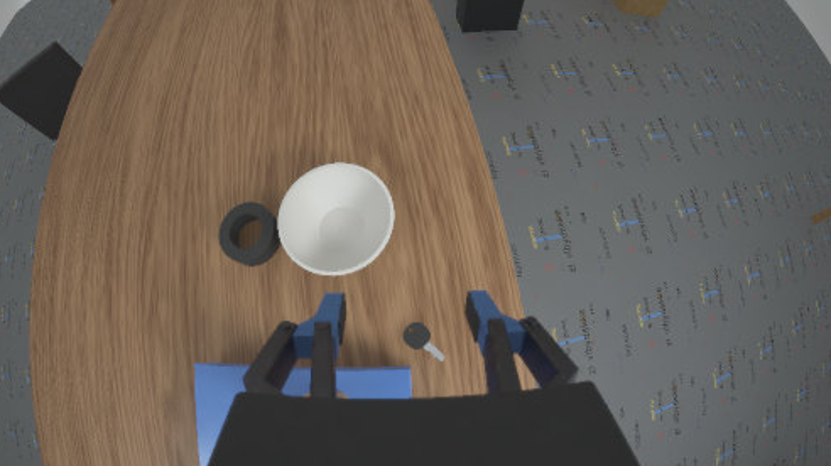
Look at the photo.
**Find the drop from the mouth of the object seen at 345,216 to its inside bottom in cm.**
3.0 cm

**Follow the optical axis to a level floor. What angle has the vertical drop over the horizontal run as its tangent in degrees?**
73°

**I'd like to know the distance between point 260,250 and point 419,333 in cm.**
14.4 cm

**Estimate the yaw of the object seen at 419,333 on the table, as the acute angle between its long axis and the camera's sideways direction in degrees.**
43°

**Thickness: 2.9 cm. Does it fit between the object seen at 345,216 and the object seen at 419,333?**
yep

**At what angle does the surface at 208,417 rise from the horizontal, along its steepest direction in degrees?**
0°

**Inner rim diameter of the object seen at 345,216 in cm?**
8.6 cm

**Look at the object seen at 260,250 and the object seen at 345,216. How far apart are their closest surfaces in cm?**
1.3 cm

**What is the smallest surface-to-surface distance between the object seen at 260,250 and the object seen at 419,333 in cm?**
12.8 cm

